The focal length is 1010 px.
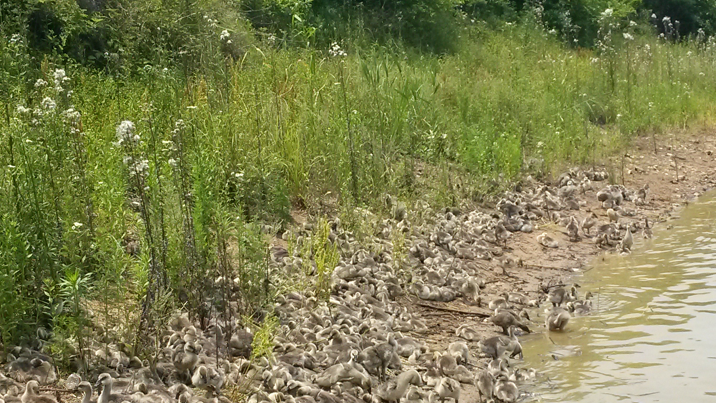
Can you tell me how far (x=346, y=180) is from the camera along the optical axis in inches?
429

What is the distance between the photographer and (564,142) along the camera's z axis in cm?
1542

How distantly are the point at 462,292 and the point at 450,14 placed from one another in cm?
1308

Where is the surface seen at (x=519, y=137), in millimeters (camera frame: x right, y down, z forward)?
(2379, -939, 14838)

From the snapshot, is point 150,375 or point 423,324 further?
point 423,324

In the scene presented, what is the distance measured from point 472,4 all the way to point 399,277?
51.4 ft

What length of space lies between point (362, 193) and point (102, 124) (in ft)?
9.13

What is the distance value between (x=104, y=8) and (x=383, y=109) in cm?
411

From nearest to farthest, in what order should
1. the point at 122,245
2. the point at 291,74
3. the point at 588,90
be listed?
1. the point at 122,245
2. the point at 291,74
3. the point at 588,90

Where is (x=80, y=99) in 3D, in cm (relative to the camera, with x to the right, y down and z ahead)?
(-292, -106, 1083)

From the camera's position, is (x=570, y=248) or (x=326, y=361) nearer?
(x=326, y=361)

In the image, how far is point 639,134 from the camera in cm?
1805

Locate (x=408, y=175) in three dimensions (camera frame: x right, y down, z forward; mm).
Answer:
(604, -308, 12066)

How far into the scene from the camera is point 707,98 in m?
21.4

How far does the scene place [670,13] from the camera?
34367 mm

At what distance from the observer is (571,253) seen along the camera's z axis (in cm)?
1175

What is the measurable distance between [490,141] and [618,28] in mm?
15468

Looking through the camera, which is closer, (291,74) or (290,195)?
(290,195)

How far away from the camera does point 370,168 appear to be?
11.4 metres

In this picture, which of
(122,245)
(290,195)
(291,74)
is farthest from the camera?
(291,74)

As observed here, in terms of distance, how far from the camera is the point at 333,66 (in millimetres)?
13839

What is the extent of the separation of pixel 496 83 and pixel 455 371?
31.9ft

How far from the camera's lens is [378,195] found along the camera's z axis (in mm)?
11191
